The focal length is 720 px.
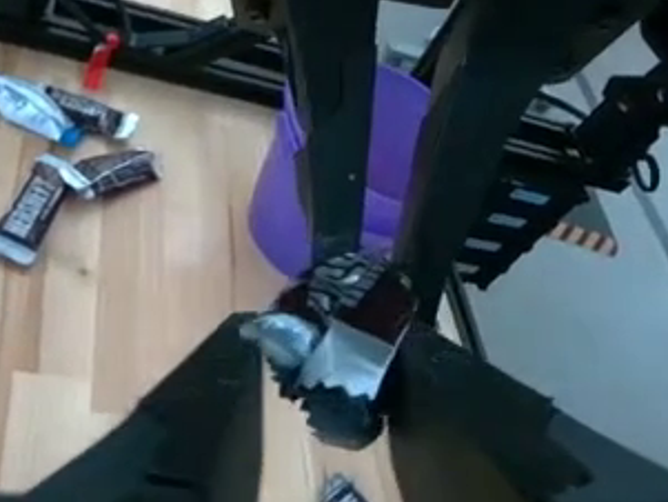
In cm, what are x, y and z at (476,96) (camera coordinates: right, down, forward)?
(2.5, -2.7, 12.9)

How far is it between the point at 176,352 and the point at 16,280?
0.105m

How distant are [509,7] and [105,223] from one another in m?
0.393

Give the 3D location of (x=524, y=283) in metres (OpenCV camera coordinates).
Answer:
(0.494, 0.082, 1.950)

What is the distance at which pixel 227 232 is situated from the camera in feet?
1.694

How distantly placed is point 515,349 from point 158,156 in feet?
4.586

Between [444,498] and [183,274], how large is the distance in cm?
41.6

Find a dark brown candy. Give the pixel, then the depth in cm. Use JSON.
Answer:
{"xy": [338, 320], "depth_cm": 10.4}

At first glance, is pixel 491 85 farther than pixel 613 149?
No

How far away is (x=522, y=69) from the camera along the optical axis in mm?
128

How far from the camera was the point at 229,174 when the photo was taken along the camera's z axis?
1.815 ft

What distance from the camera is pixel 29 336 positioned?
397mm

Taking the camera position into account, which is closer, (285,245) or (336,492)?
(336,492)

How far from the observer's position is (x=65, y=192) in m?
0.463

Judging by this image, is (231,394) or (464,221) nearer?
(231,394)

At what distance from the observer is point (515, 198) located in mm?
771

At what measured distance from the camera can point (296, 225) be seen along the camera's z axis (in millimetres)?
481

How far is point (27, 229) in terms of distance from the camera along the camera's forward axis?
1.402 ft
